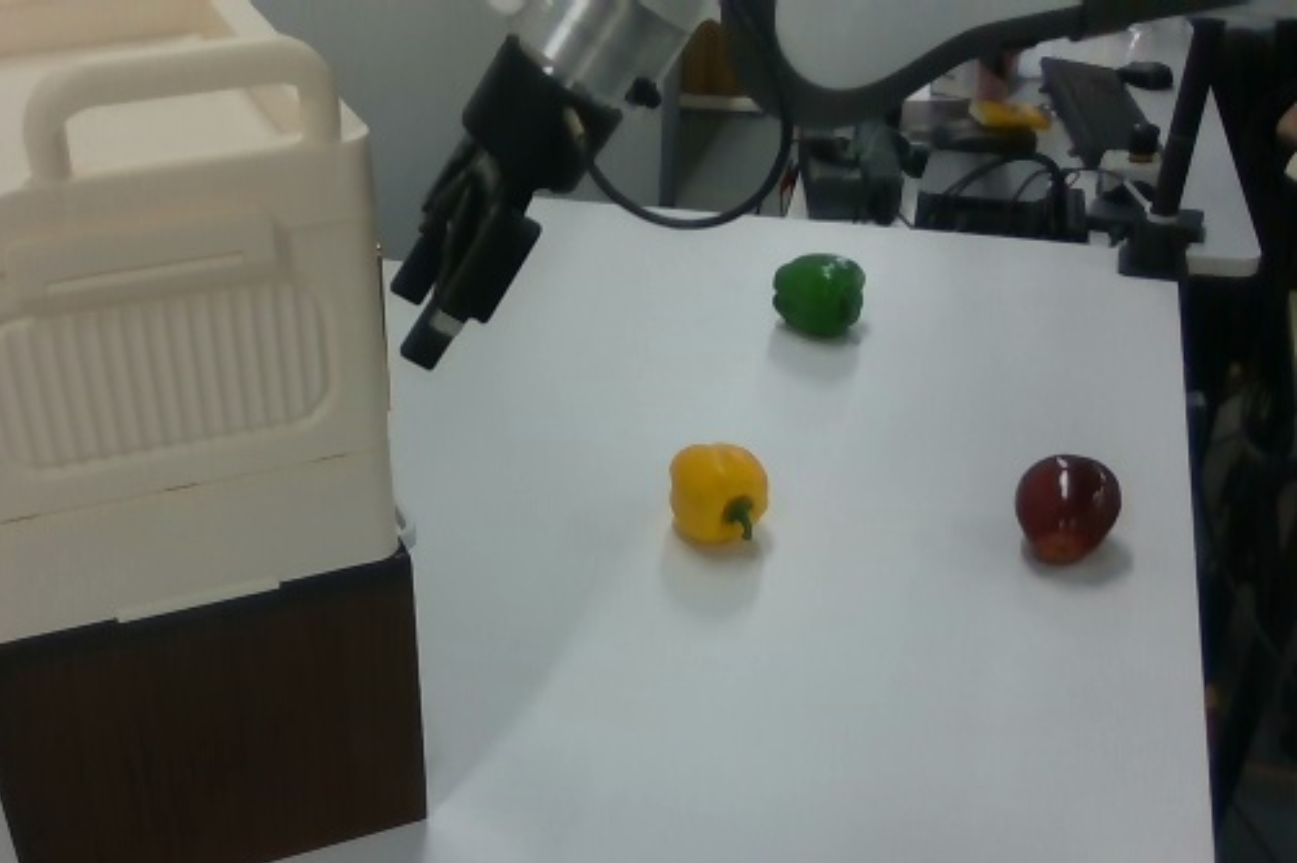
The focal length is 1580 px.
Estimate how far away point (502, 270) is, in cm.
83.2
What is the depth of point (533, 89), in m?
0.819
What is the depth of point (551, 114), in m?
0.822
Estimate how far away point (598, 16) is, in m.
0.791
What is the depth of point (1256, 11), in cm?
74.6
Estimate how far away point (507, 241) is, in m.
0.825
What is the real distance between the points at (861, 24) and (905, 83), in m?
0.038
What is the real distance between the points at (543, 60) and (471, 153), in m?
0.111
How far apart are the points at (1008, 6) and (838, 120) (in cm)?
8.6
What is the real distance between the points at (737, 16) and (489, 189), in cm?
17.6
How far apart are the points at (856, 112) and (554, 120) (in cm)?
16.6
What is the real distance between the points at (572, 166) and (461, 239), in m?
0.070
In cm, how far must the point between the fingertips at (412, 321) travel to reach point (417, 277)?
4.4
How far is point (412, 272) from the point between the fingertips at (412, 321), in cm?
4.5
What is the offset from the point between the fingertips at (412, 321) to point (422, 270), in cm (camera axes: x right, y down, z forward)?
0.5, -3.6, 2.8
